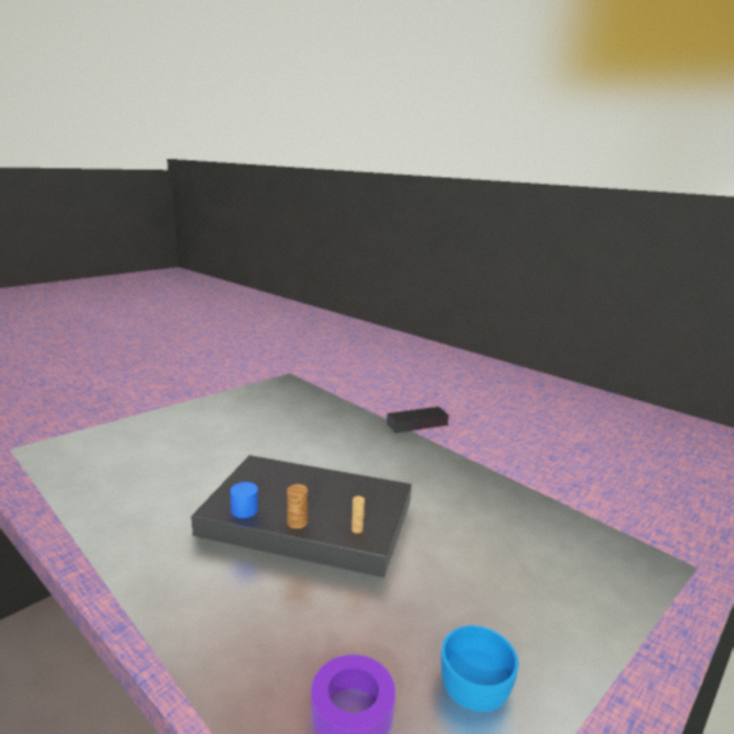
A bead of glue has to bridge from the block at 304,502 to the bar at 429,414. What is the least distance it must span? 0.15 m.
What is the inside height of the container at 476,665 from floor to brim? 0.02 m.
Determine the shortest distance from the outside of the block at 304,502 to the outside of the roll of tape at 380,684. 0.10 m.
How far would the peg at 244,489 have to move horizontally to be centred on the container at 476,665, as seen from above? 0.24 m.
